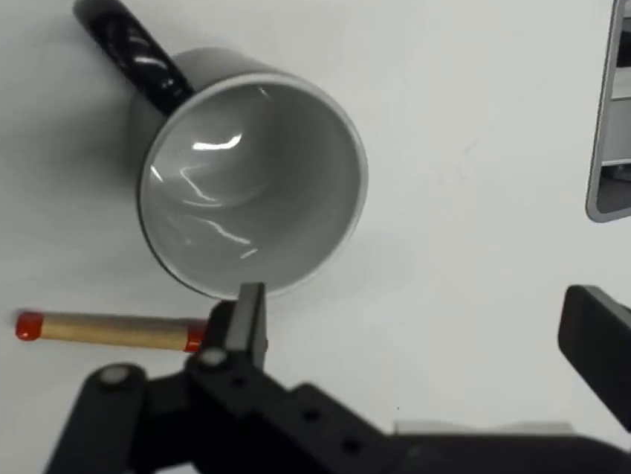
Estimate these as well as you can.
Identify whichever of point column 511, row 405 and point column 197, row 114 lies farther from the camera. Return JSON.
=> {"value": "point column 511, row 405"}
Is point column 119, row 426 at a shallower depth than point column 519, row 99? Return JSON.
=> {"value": true}
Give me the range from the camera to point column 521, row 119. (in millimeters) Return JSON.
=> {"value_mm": 336}
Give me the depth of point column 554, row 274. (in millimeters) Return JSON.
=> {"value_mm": 396}
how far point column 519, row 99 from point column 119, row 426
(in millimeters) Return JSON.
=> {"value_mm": 306}
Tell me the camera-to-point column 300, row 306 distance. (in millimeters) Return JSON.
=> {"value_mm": 332}
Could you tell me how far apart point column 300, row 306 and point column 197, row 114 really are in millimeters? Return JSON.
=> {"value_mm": 131}
